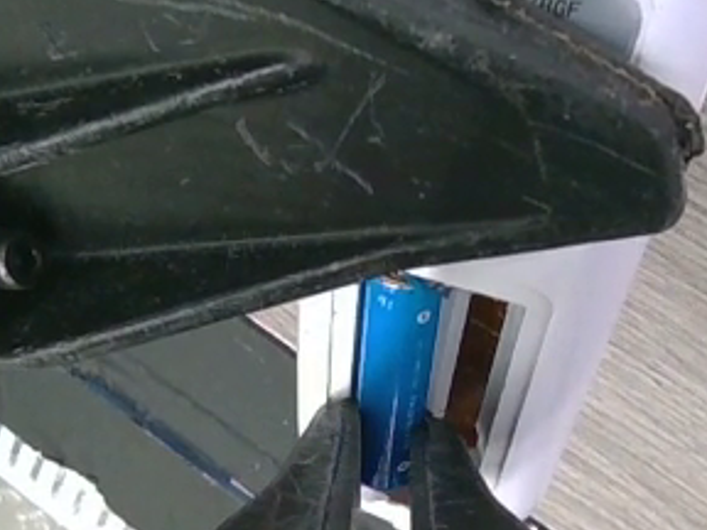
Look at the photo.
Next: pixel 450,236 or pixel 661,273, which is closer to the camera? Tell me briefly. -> Looks like pixel 450,236.
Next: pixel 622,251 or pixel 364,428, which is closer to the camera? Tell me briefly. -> Looks like pixel 622,251.
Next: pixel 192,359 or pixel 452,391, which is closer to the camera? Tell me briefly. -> Looks like pixel 452,391.
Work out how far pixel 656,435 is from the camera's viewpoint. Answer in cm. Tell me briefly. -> It's 27.1 centimetres away.
